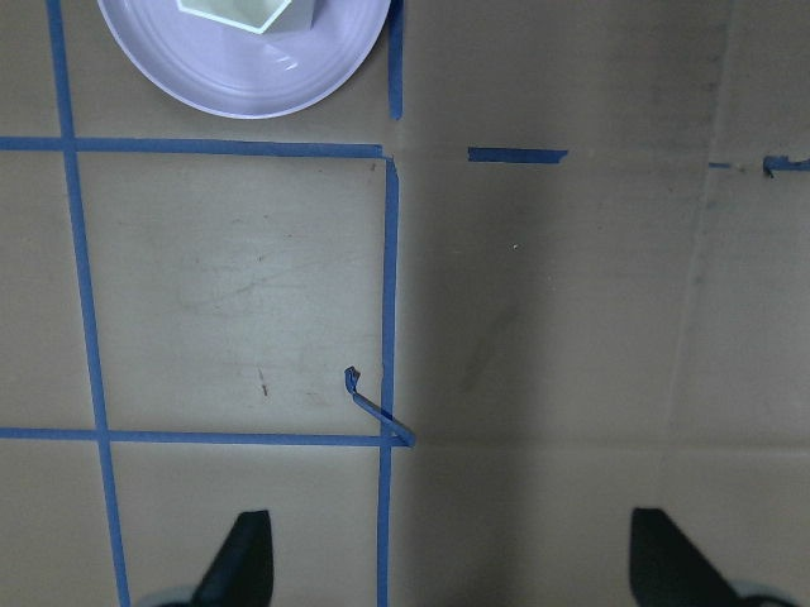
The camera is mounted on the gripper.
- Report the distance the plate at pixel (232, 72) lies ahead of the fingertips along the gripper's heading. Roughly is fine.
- 27 cm.
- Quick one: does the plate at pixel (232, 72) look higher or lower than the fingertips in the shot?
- Higher.
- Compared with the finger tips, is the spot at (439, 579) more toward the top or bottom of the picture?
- Bottom.
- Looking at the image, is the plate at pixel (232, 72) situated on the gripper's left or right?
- Left.
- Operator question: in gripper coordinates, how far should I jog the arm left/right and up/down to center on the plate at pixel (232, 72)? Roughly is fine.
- Left: 14 cm, then up: 19 cm.
